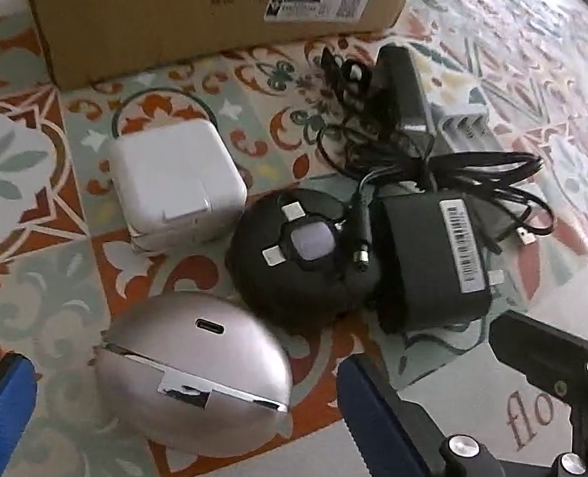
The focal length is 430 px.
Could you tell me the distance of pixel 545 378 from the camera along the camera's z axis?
11.5cm

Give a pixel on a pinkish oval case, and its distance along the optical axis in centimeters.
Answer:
[191, 385], 11.7 centimeters

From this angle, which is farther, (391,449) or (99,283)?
(99,283)

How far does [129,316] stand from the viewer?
129 mm

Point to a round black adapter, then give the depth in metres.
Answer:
(297,258), 0.149 metres

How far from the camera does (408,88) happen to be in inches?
8.46

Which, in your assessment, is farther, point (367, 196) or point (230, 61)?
point (230, 61)

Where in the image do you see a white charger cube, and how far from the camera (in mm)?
(177, 184), 150 mm

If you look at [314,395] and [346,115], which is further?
[346,115]

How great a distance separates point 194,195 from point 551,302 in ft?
0.648

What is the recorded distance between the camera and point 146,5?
172 mm

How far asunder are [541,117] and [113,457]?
0.355 m

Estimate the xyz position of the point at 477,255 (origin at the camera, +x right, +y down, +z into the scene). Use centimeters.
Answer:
(7.6, 0.7, 16.6)

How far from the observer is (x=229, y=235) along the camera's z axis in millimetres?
176

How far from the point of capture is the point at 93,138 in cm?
18.4

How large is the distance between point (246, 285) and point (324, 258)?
0.094 feet

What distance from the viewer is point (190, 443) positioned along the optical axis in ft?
0.383

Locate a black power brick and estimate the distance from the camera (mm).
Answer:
[438, 265], 161 mm

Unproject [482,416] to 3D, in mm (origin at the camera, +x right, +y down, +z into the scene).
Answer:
(88, 76, 168)

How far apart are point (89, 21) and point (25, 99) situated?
0.198 ft

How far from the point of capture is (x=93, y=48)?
0.582ft
